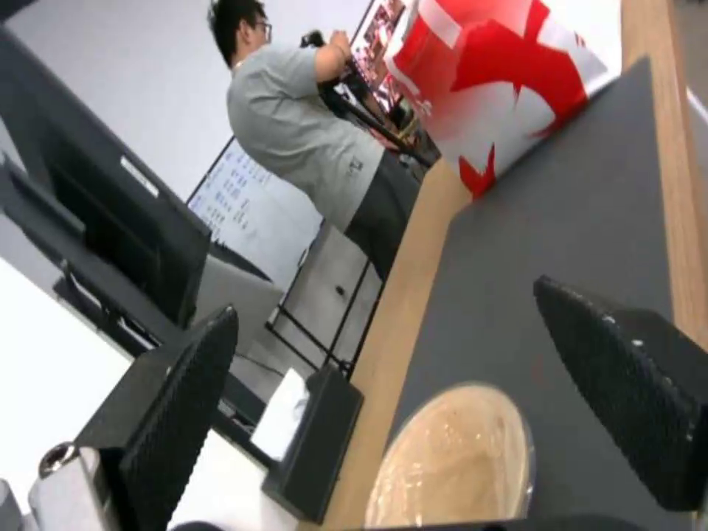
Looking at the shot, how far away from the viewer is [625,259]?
392 millimetres

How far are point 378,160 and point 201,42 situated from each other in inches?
92.46

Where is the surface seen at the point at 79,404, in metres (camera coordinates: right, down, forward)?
(-0.489, 0.183, 0.629)

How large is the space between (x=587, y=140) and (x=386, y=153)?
96.1 centimetres

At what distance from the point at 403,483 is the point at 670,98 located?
0.47m

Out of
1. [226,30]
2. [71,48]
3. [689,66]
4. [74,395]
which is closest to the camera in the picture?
[689,66]

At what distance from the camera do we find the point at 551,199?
0.55 meters

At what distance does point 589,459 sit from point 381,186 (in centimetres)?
114.8

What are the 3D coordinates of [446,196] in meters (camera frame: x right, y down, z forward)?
(0.244, -0.141, 0.960)

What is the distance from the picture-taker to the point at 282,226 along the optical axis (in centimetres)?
274.3

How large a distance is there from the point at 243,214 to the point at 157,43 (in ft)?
4.24

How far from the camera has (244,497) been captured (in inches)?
28.50

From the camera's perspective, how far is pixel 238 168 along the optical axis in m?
2.67

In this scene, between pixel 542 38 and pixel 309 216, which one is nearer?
pixel 542 38

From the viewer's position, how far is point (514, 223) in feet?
2.02

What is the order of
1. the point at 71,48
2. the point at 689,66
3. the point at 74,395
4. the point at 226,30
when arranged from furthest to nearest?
the point at 71,48 → the point at 226,30 → the point at 74,395 → the point at 689,66

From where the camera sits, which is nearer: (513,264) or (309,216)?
(513,264)

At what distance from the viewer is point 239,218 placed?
8.528ft

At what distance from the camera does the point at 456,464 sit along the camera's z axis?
36.9 cm

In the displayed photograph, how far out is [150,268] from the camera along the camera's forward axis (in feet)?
2.68

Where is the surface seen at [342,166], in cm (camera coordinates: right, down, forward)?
(-4.8, -28.6, 136.4)

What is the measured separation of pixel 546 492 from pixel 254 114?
4.087 feet

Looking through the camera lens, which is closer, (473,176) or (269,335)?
(473,176)
